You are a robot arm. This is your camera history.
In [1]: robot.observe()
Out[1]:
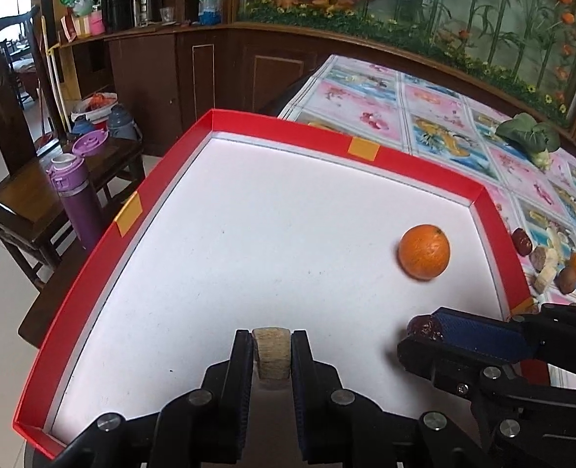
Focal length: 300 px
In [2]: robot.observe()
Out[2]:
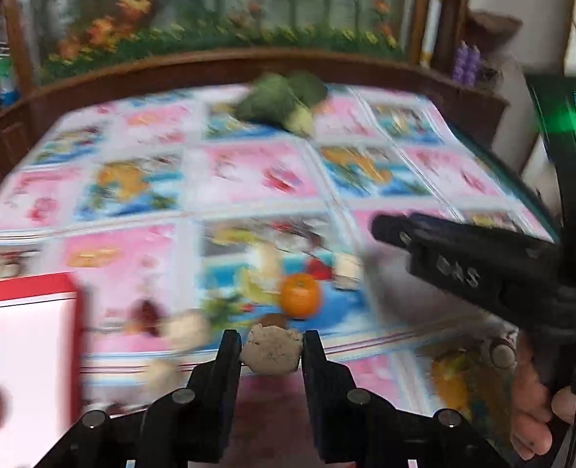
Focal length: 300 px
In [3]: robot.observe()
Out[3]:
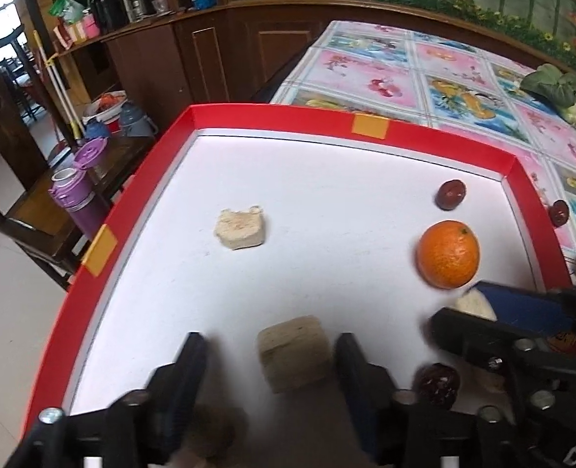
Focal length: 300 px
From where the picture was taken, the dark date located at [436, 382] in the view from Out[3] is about 10.1 centimetres away.
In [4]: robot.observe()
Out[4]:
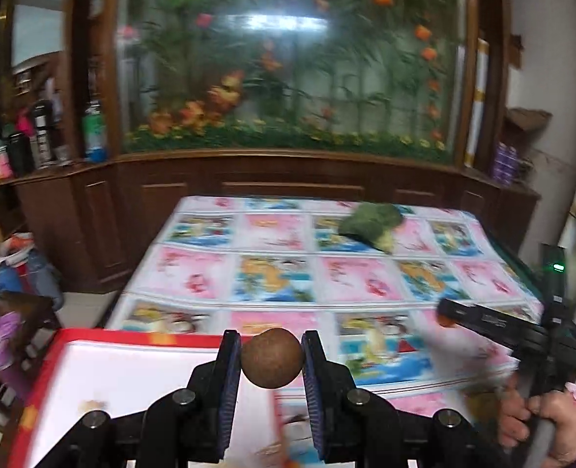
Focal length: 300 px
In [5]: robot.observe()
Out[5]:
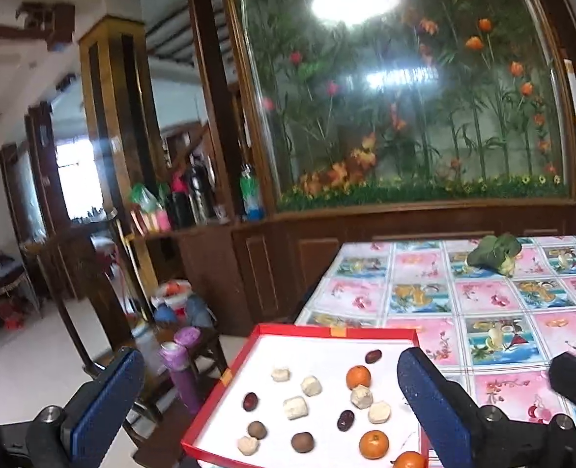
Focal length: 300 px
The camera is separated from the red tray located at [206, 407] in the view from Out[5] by 31.7 centimetres.
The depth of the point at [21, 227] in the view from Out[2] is 24.7 centimetres.
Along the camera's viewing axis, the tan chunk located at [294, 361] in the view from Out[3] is 10.0 centimetres out.
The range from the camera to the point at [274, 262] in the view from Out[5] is 177.5 centimetres.
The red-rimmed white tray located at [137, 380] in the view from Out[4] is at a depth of 27.7 centimetres.
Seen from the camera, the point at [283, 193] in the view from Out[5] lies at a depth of 174.9 centimetres.
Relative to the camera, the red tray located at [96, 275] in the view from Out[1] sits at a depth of 12.6 centimetres.
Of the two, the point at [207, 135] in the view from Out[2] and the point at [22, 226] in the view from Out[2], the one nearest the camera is the point at [22, 226] in the view from Out[2].
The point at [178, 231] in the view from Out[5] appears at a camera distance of 177.3 centimetres.
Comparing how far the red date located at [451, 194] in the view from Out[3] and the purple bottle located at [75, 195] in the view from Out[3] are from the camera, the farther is the purple bottle.
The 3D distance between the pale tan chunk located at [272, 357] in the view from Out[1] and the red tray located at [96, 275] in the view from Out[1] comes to 9.4 centimetres.
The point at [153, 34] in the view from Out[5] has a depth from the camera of 278.6 centimetres.
